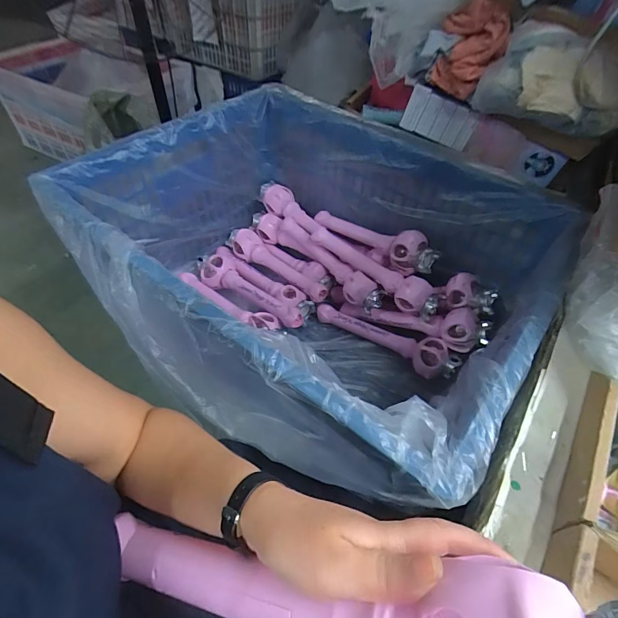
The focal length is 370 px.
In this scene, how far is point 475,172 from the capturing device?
29.21 inches

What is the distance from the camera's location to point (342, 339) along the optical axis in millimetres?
955

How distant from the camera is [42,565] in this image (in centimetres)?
19.2

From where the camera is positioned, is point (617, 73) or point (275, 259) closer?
point (617, 73)

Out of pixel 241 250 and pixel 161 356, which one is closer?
pixel 161 356

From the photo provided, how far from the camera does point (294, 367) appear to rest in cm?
43.3

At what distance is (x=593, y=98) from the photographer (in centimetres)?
59.2

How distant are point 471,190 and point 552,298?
1.115 feet

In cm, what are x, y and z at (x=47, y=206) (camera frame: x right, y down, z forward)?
(-43.2, -16.9, 61.4)

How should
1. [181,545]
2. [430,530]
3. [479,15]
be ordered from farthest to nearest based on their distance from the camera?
[479,15] → [181,545] → [430,530]

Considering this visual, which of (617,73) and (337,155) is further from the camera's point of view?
(337,155)

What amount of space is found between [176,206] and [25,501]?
78.2 cm

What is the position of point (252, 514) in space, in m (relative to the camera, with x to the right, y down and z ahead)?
(-0.035, 0.125, 0.226)

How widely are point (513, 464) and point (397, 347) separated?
1.689 ft

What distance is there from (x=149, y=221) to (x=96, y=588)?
2.535 ft

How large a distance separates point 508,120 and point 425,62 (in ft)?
0.638

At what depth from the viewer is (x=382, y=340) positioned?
3.026ft

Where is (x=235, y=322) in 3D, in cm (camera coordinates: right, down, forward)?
(-9.2, 1.6, 46.3)

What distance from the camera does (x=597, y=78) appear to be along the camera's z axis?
1.898ft

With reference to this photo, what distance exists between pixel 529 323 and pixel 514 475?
20.6 cm

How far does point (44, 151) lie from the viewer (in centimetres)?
185.7

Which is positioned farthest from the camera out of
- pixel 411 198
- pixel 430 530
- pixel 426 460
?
pixel 411 198

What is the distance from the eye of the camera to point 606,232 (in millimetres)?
474
